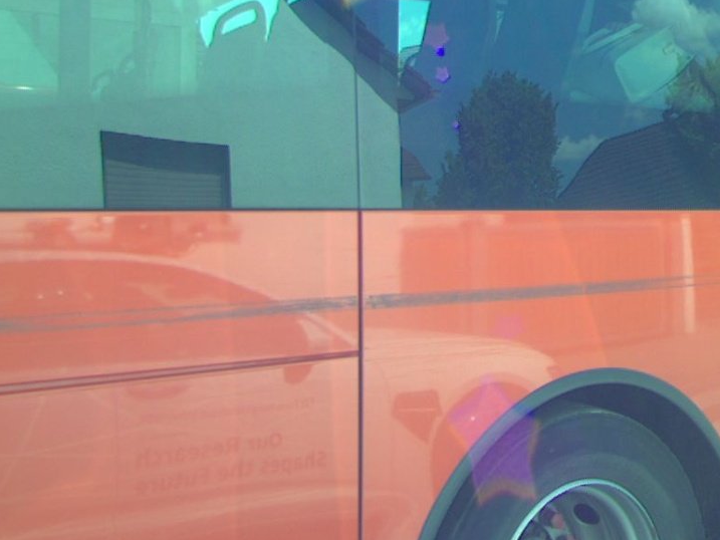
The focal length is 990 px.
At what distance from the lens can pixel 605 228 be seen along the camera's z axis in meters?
2.47

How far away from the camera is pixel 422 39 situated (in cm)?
225

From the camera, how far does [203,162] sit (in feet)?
6.40

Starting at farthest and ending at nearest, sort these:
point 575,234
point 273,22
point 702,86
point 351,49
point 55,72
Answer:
point 702,86, point 575,234, point 351,49, point 273,22, point 55,72

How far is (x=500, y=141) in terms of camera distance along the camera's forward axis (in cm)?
233

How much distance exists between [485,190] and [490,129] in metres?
0.14

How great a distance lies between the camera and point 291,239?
2.05 meters

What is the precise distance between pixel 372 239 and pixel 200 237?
16.6 inches

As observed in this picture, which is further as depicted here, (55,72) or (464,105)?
(464,105)

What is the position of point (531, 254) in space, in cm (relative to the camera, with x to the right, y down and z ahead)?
(42, -4, 238)

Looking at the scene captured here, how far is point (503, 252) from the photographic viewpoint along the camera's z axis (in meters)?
2.35

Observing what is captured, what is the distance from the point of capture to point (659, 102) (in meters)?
2.74

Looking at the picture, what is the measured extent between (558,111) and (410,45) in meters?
0.43

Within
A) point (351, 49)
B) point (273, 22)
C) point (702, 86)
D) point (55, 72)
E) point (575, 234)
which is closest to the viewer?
point (55, 72)

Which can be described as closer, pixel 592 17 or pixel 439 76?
pixel 439 76

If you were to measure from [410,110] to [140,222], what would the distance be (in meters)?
0.68

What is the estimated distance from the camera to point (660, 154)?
2.56m

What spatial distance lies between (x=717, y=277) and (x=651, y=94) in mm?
543

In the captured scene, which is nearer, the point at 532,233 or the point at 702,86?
the point at 532,233

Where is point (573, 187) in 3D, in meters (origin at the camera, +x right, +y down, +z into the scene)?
(0.53, -0.20, 2.40)

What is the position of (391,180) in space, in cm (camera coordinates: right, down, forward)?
(7, -19, 212)

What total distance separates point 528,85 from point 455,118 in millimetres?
514

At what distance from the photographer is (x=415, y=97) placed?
85.1 inches
